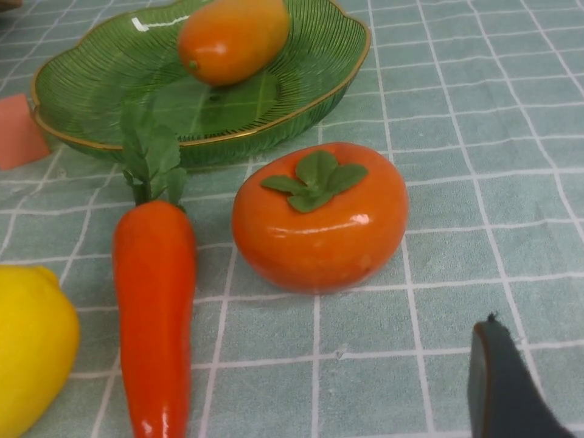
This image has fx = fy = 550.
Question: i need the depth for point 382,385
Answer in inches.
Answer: Point 382,385 sits about 9 inches away.

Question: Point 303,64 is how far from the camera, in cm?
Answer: Depth: 46 centimeters.

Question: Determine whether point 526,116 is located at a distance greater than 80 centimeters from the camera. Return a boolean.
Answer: False

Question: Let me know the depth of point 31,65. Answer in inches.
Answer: 22 inches or so.

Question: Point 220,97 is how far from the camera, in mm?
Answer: The depth is 449 millimeters.

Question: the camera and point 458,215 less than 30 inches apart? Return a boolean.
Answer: True

